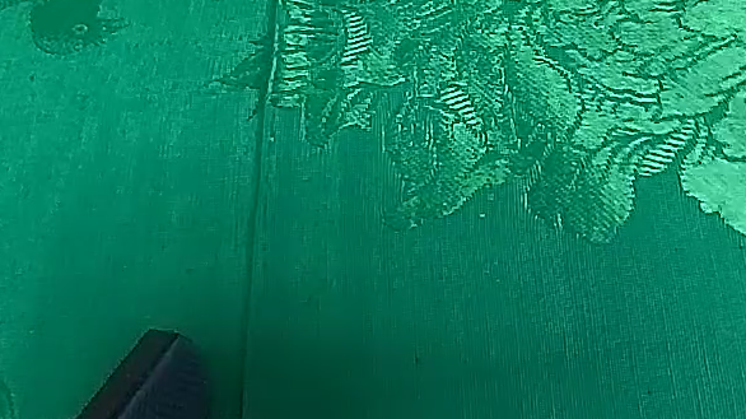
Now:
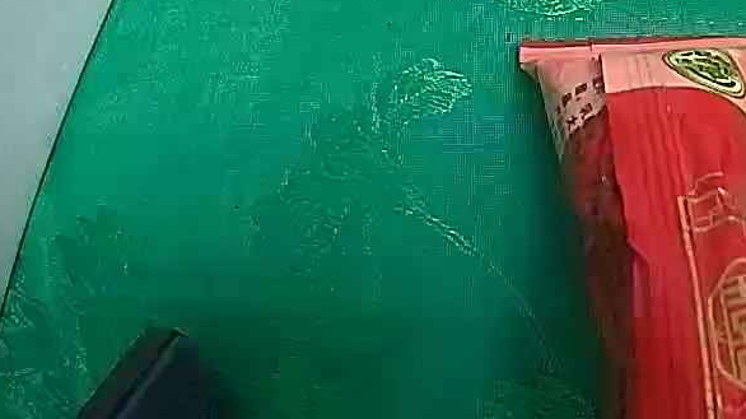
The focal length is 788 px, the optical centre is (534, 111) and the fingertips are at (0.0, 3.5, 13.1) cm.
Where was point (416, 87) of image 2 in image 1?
out of view
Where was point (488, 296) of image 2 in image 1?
out of view
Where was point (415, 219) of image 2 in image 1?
out of view
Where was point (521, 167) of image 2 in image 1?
[13, 194]
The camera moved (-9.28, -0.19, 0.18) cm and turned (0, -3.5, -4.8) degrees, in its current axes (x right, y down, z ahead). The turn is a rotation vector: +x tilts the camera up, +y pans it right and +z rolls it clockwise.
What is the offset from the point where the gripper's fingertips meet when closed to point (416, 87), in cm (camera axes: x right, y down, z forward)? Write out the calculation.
In image 1: out of view, so can't triangulate
Estimated depth ≈ 14.3 cm
Right of the camera = (x - centre x) · depth / focal length = (416 - 534) · 14.3 / 788 = -2.1 cm
Down from the camera = (y - centre y) · depth / focal length = (87 - 111) · 14.3 / 788 = -0.4 cm
Offset = (right, down, depth) - fingertips = (-2.1, -0.4, 14.3) - (0.0, 3.5, 13.1) = (-2.1, -3.9, 1.2) cm
Would closing now pinch that exact spot? no
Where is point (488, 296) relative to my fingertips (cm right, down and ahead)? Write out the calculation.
In image 1: out of view, so can't triangulate
Estimated depth ≈ 11.9 cm
Right of the camera = (x - centre x) · depth / focal length = (488 - 534) · 11.9 / 788 = -0.7 cm
Down from the camera = (y - centre y) · depth / focal length = (296 - 111) · 11.9 / 788 = 2.8 cm
Offset = (right, down, depth) - fingertips = (-0.7, 2.8, 11.9) - (0.0, 3.5, 13.1) = (-0.7, -0.7, -1.2) cm
Would closing now pinch that exact spot? yes
